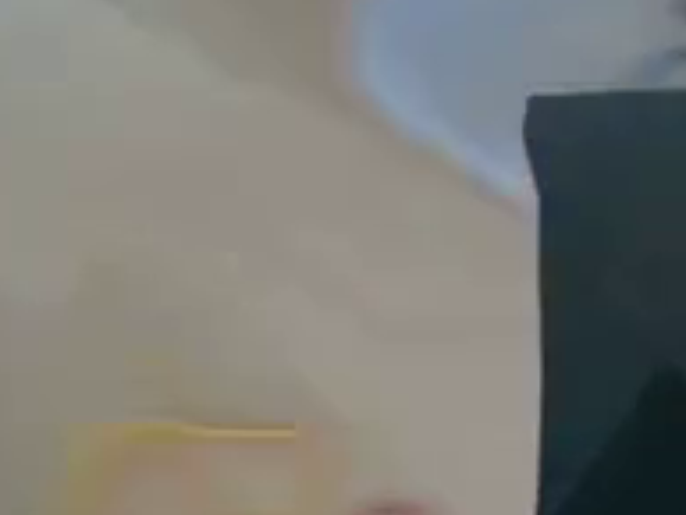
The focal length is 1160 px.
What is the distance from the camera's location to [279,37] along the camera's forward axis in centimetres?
34.7

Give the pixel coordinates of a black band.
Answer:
(634, 236)

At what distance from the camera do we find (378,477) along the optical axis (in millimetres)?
302

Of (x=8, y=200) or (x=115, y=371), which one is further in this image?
(x=8, y=200)

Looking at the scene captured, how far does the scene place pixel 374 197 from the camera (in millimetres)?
321

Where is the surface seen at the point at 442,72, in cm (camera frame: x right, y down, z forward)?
(2.8, -5.1, 32.0)

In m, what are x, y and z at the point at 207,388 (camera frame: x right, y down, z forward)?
(-0.035, 0.036, 0.331)

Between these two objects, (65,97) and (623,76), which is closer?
(623,76)

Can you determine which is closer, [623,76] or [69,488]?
[623,76]

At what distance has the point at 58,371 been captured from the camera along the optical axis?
355 millimetres

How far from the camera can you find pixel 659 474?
8.1cm

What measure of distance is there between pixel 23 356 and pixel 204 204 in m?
0.071

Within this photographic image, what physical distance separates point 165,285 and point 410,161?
81 millimetres

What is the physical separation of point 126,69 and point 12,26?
0.048 meters

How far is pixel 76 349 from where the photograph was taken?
1.160 ft

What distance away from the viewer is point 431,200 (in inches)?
12.30

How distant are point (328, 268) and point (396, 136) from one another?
0.133ft

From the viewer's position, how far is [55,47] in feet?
1.259
